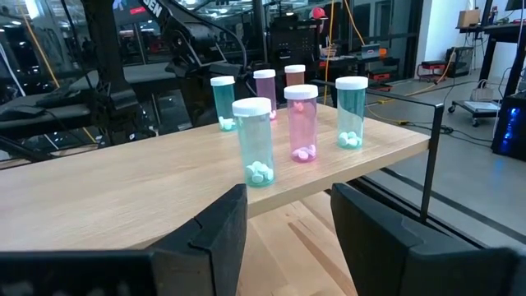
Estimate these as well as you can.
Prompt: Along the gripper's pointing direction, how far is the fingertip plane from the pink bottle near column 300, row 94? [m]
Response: 0.11 m

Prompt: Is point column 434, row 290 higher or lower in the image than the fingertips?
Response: lower

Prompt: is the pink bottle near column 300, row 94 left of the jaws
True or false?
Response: false

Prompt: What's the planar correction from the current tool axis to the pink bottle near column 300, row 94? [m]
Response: right by 0.01 m; up by 0.02 m

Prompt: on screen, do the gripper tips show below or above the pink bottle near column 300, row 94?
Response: below

